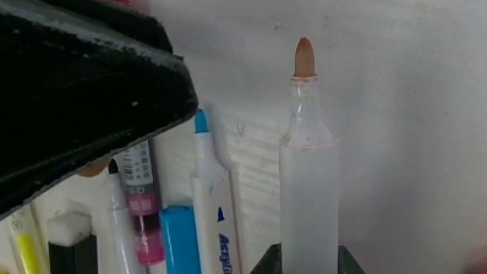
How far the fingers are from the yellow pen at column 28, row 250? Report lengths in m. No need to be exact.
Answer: 0.11
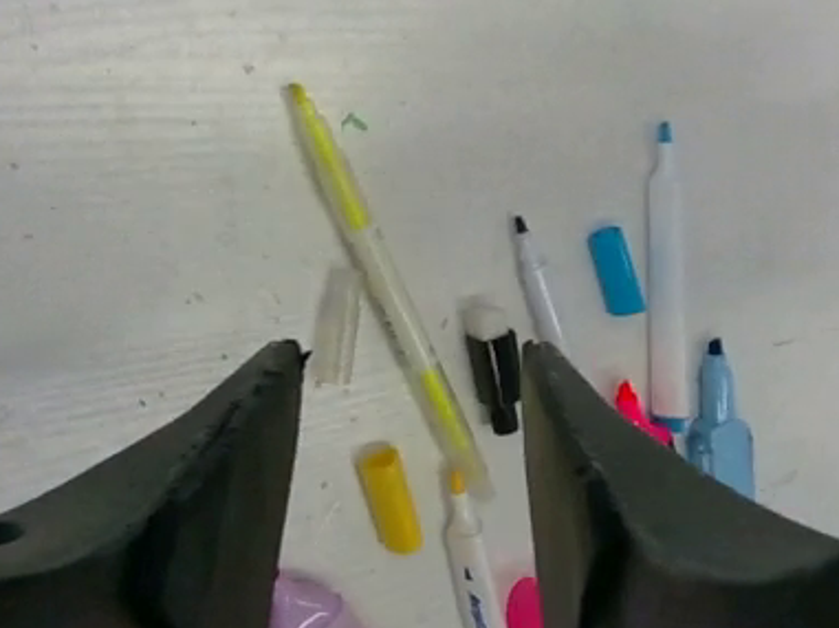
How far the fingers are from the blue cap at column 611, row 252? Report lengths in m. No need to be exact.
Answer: 0.16
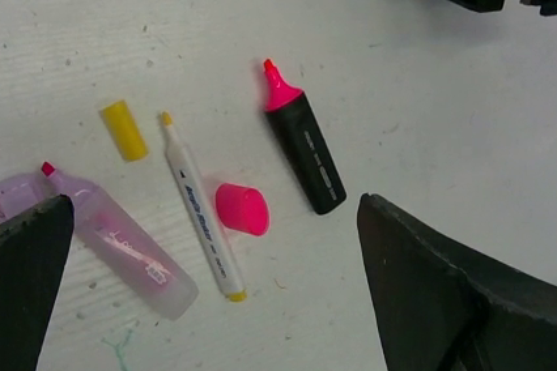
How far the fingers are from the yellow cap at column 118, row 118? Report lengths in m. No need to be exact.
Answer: 0.13
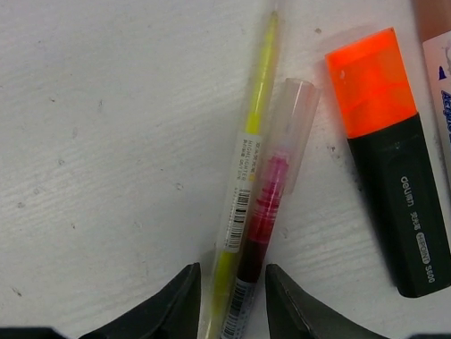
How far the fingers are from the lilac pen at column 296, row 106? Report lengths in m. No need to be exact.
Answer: 0.07
